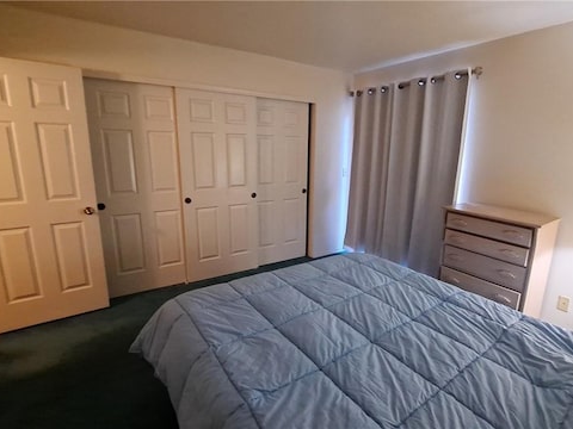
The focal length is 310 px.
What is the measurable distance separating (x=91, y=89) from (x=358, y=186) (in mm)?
2745

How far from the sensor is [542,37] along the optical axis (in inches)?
82.8

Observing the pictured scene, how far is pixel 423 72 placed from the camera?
2.95m

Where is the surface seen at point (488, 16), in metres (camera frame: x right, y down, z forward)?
(1.35, -1.33, 1.96)

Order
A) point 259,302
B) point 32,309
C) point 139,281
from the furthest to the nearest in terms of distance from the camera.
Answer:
point 139,281
point 32,309
point 259,302

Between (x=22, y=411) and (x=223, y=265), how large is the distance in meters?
1.87

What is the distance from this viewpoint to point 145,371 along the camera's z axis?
2.02 meters

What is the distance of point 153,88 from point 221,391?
2630 mm

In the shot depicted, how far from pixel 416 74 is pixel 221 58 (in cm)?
190

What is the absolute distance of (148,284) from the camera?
313 cm

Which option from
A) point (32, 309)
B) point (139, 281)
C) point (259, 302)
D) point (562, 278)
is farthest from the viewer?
point (139, 281)

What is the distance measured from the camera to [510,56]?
2306 millimetres

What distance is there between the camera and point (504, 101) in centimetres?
238

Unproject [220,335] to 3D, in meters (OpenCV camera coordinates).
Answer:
(-0.26, 0.49, 1.29)

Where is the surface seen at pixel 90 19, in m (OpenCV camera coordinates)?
(-1.45, -1.46, 2.48)

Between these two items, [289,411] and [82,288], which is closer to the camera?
[289,411]

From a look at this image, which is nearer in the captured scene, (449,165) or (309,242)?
(449,165)

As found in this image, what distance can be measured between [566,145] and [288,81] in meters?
2.52

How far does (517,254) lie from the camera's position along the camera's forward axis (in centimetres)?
202

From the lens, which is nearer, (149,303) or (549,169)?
(549,169)

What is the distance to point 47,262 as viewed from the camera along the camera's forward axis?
8.28 feet

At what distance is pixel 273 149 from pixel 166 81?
1.22 meters

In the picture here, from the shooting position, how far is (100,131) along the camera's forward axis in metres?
2.73
